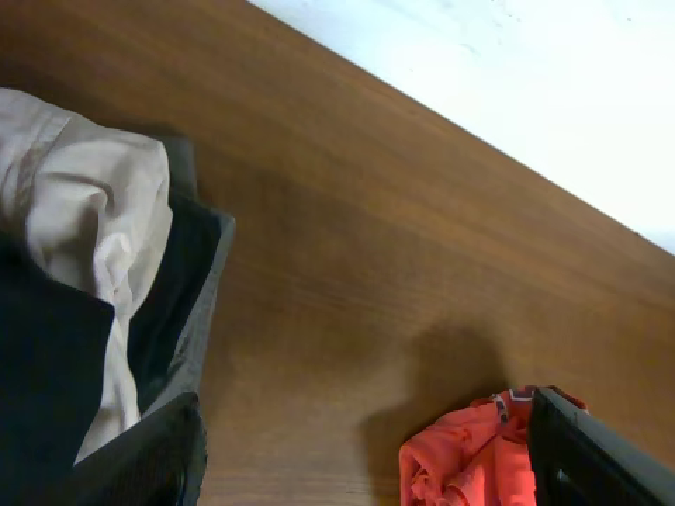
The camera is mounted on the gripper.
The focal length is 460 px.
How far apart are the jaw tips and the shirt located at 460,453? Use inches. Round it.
My estimate: 14 in.
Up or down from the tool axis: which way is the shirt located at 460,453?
Go down.
